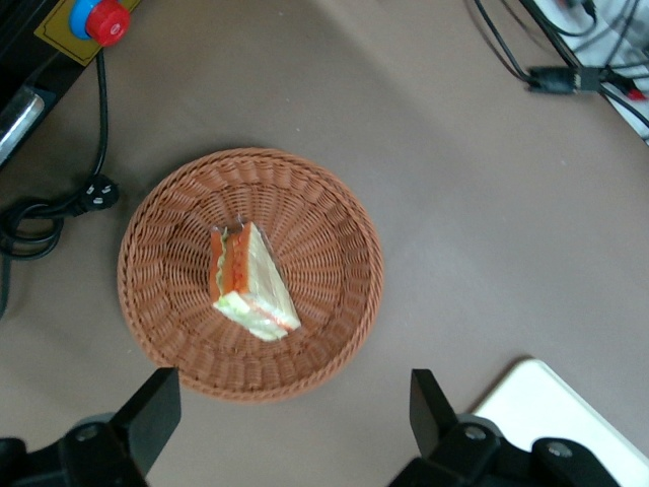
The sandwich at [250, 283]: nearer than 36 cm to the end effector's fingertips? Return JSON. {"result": true}
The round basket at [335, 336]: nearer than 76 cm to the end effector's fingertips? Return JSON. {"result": true}
